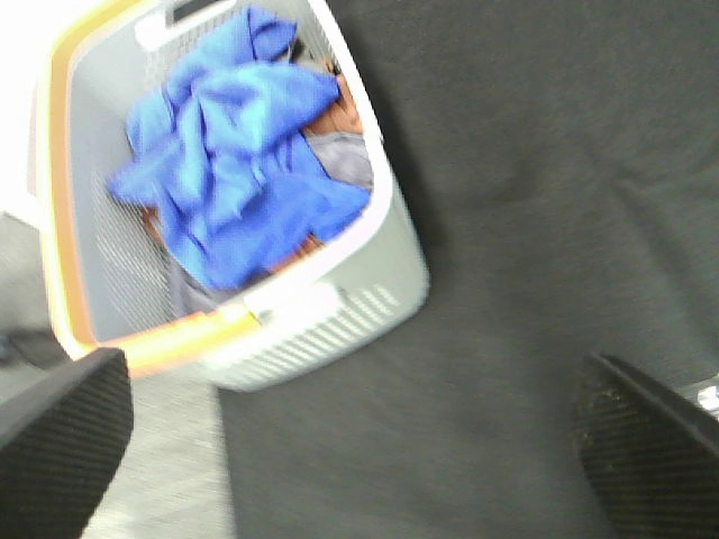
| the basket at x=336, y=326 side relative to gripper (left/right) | left |
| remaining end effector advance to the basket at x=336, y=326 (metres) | 0.290 |
